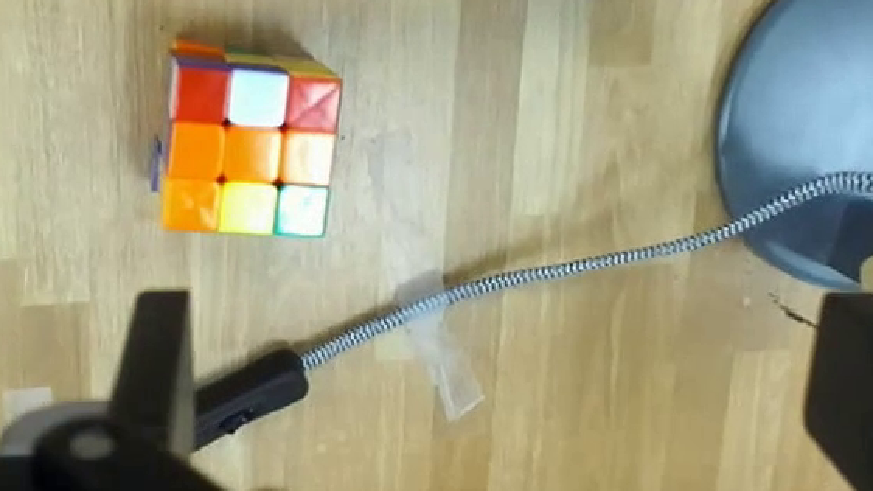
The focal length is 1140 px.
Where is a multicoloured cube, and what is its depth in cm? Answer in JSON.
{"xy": [255, 106], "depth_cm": 36.7}
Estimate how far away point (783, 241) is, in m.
0.481
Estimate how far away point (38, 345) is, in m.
0.432
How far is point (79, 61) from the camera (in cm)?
40.9
